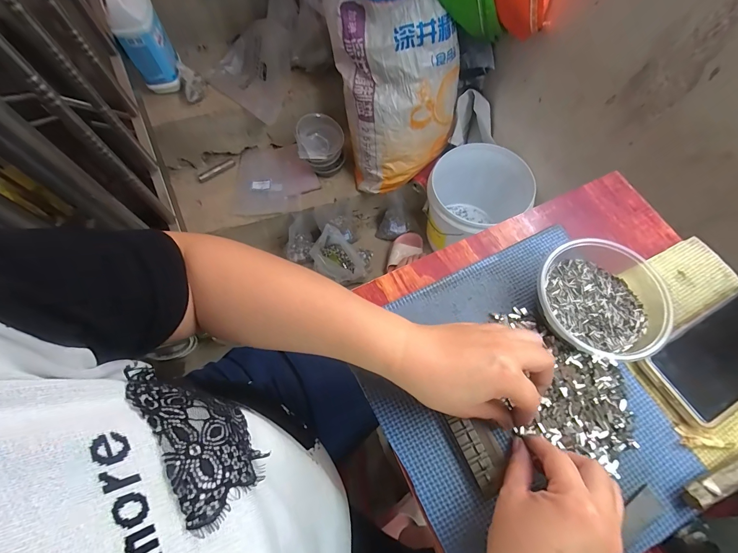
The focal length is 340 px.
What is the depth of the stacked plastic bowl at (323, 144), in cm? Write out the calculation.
Edge pixels: (320, 113), (320, 176)
Actual span ~ 18.0 cm
Span in the image = 176 - 113 = 63 px
Distance = focal length * actual span / span in the image = 340 * 18.0 / 63 = 97.1 cm
